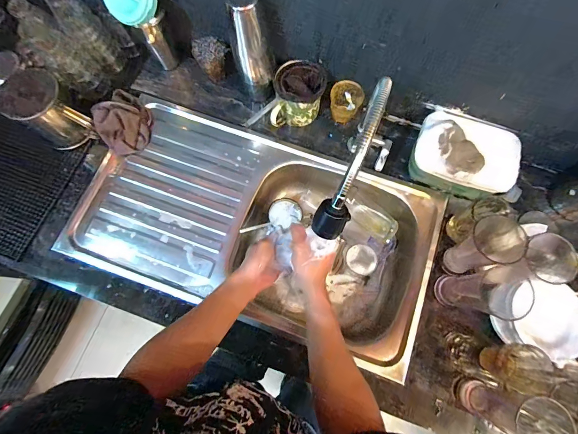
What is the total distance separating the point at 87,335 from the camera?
4.516ft

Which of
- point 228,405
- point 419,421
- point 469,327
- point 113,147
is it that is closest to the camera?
point 228,405

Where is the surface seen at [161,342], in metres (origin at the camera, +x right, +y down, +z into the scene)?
(-0.182, 0.180, 0.451)

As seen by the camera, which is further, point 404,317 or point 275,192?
point 275,192

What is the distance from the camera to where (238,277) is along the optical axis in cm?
53.3

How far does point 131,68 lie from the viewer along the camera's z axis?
76.0cm

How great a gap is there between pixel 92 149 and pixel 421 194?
0.748 metres

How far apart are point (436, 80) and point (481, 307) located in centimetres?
46.1

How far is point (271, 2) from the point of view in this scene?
59.4 cm

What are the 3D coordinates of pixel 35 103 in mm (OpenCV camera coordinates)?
(-484, -216, 606)

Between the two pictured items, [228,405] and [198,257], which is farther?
[198,257]

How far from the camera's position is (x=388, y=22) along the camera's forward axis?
604mm

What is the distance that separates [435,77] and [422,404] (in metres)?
0.633

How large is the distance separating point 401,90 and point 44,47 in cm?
69.8

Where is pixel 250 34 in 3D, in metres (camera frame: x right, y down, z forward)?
(-0.071, -0.338, 0.583)

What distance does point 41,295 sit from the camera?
1.209 meters

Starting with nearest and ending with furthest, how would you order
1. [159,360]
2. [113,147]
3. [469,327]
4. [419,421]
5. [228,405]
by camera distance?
[228,405], [159,360], [419,421], [469,327], [113,147]

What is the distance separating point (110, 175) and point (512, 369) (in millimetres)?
885

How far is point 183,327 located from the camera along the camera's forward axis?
47.1 centimetres

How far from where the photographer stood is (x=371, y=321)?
69.9 cm

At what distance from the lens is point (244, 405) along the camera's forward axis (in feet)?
1.215

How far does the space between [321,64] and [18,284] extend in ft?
4.243

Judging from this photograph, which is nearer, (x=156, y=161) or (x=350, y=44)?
(x=350, y=44)
